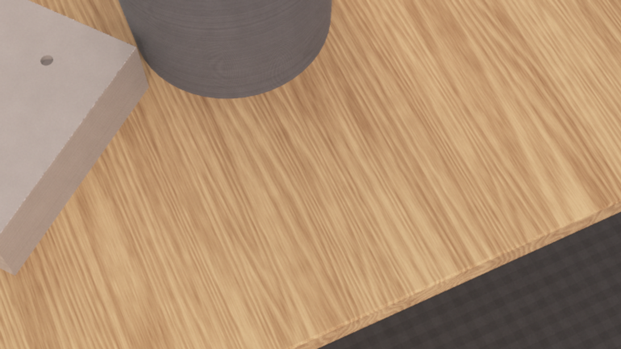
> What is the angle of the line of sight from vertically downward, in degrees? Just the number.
29
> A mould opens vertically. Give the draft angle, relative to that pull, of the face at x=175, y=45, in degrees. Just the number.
3
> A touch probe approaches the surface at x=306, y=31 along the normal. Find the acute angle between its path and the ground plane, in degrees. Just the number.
3
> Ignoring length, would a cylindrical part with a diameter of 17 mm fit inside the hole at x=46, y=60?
nope
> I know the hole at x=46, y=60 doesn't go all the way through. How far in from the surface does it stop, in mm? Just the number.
6
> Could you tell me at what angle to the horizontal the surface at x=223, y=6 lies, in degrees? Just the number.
88
